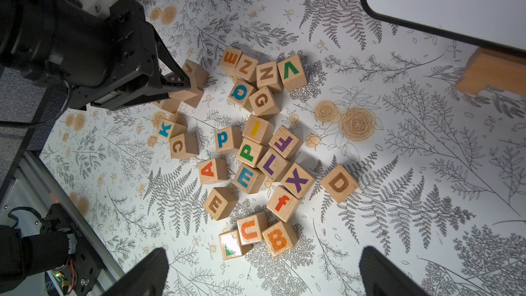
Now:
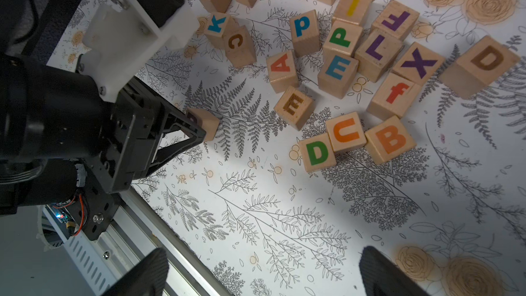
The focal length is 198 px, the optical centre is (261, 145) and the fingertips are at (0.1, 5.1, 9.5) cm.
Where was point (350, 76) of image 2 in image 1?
[253, 184]
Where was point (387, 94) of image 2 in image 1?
[276, 203]
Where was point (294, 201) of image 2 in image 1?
[224, 275]
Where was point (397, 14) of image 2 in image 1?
[284, 138]
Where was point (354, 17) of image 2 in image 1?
[257, 137]
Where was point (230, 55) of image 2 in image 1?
[175, 156]
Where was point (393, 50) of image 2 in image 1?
[281, 167]
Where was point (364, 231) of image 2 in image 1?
out of view
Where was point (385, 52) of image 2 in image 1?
[275, 169]
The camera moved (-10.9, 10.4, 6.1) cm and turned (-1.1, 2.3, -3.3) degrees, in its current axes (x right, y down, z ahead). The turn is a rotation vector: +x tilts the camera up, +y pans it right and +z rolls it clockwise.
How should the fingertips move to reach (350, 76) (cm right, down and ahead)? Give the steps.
Same point in image 1: (253, 184)
Lens distortion: small
With the camera's turn undone = (253, 184) rotated by (1.1, -2.3, 3.3) degrees = (243, 179)
Shift in x = 243 − 350 = -107 px
Pixels from centre = 243 − 261 = -18 px
Depth = (focal length × move right − pixels from centre × move ahead) ÷ shift = (198 × (-10.9) − (-18) × 6.1) ÷ (-107) = (-2158.2 − (-109.8)) ÷ (-107) = -2048.4 ÷ (-107) = 19.1 cm
Right of the camera ≈ 8.6 cm
Down from the camera ≈ -6.2 cm
From the fingertips = (right, down, depth) − fingertips = (8.6, -6.2, 19.1) − (0.1, 5.1, 9.5) = (8.5, -11.3, 9.6) cm
Between the fingers? no
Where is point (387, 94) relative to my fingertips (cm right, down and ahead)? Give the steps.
Same point in image 1: (276, 203)
Lens distortion: small
With the camera's turn undone = (276, 203) rotated by (1.1, -2.3, 3.3) degrees = (265, 199)
Shift in x = 265 − 387 = -122 px
Pixels from centre = 265 − 261 = 4 px
Depth = (focal length × move right − pixels from centre × move ahead) ÷ shift = (198 × (-10.9) − 4 × 6.1) ÷ (-122) = (-2158.2 − 24.4) ÷ (-122) = -2182.6 ÷ (-122) = 17.9 cm
Right of the camera ≈ 11.4 cm
Down from the camera ≈ -4.3 cm
From the fingertips = (right, down, depth) − fingertips = (11.4, -4.3, 17.9) − (0.1, 5.1, 9.5) = (11.3, -9.4, 8.4) cm
Between the fingers? no
